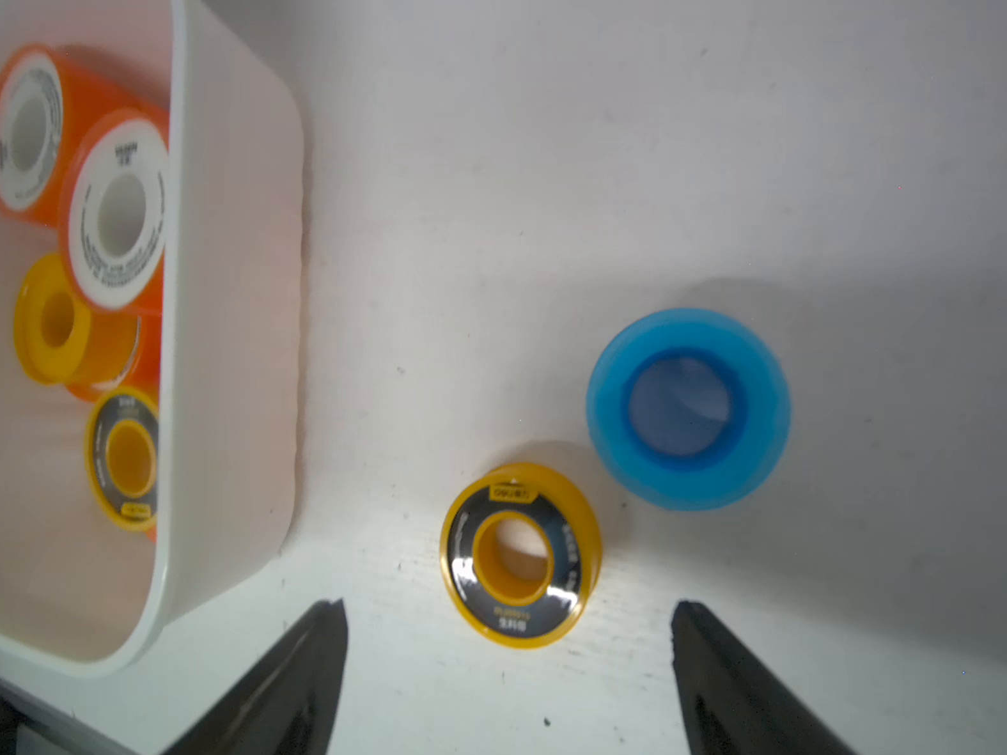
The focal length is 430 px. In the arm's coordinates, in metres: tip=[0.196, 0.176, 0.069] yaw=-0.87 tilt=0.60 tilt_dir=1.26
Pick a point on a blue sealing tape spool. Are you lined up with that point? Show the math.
Blue sealing tape spool: at (689, 392)
Where the gripper would land if it went straight down: (551, 553)
Gap right in the image ≈ 0.043 m
Gap up in the image ≈ 0.049 m
Image right, in the arm's axes = (cos(yaw), sin(yaw)) = (cos(-0.87), sin(-0.87)) = (0.645, -0.764)
Image up, in the arm's axes = (-sin(yaw), cos(yaw)) = (0.764, 0.645)
Move = gap right × image right + gap up × image up = 0.043 × (0.645, -0.764) + 0.049 × (0.764, 0.645) = (0.065, -0.001) m
Goal = tip + move = (0.196, 0.176) + (0.065, -0.001) = (0.261, 0.175) m
Length of the move = √(0.065² + (-0.001)²) = 0.065 m
Lined up (within 0.02 m)? 0.065 ≥ 0.02, so no
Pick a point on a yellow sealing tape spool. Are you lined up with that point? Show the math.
Yellow sealing tape spool: at (523, 611)
Where the gripper would land if it went straight down: (551, 553)
Gap right in the image ≈ -0.010 m
Gap up in the image ≈ -0.019 m
Image right, in the arm's axes = (cos(yaw), sin(yaw)) = (cos(-0.87), sin(-0.87)) = (0.645, -0.764)
Image up, in the arm's axes = (-sin(yaw), cos(yaw)) = (0.764, 0.645)
Move = gap right × image right + gap up × image up = -0.010 × (0.645, -0.764) + (-0.019) × (0.764, 0.645) = (-0.021, -0.005) m
Goal = tip + move = (0.196, 0.176) + (-0.021, -0.005) = (0.175, 0.171) m
Length of the move = √((-0.021)² + (-0.005)²) = 0.022 m
Lined up (within 0.02 m)? 0.022 ≥ 0.02, so no
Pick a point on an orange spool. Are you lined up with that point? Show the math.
Orange spool: at (114, 195)
Where the gripper would land if it went straight down: (551, 553)
Gap right in the image ≈ -0.168 m
Gap up in the image ≈ 0.120 m
Image right, in the arm's axes = (cos(yaw), sin(yaw)) = (cos(-0.87), sin(-0.87)) = (0.645, -0.764)
Image up, in the arm's axes = (-sin(yaw), cos(yaw)) = (0.764, 0.645)
Move = gap right × image right + gap up × image up = -0.168 × (0.645, -0.764) + 0.120 × (0.764, 0.645) = (-0.017, 0.206) m
Goal = tip + move = (0.196, 0.176) + (-0.017, 0.206) = (0.179, 0.382) m
Length of the move = √((-0.017)² + 0.206²) = 0.207 m
Lined up (within 0.02 m)? 0.207 ≥ 0.02, so no
